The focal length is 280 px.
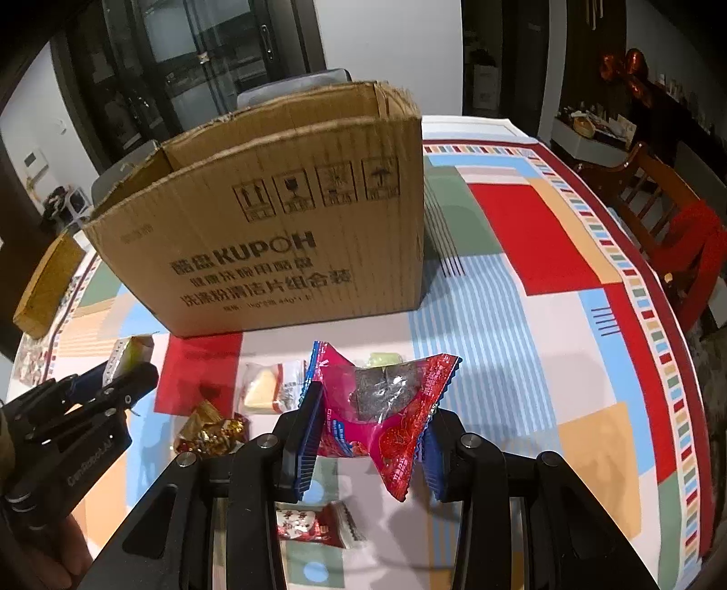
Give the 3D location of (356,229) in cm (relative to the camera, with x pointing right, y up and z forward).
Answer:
(-0.6, 4.5, 14.7)

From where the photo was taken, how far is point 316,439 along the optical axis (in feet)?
0.291

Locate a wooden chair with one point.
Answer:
(679,188)

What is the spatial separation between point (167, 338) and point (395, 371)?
25.8cm

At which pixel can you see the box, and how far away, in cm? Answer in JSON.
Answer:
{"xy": [273, 245], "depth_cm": 15.0}

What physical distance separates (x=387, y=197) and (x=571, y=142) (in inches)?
89.11

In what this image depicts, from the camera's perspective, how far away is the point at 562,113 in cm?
134.4

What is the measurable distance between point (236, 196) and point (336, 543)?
20.2 cm

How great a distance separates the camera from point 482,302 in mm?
219

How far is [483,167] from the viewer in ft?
1.126

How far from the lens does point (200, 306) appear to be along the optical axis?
0.190 meters

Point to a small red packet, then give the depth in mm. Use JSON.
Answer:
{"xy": [314, 523], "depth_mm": 130}

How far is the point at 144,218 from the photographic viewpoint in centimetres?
11.7

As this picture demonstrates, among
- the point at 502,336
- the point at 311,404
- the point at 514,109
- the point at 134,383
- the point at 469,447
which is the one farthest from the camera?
the point at 514,109

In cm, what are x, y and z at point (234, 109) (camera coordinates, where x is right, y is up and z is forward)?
(-67.7, 103.5, 102.7)

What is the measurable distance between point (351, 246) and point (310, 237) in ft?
0.079

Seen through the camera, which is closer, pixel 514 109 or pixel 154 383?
pixel 154 383

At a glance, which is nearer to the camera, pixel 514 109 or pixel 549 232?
pixel 549 232

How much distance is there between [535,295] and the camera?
8.54 inches

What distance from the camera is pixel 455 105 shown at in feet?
3.236
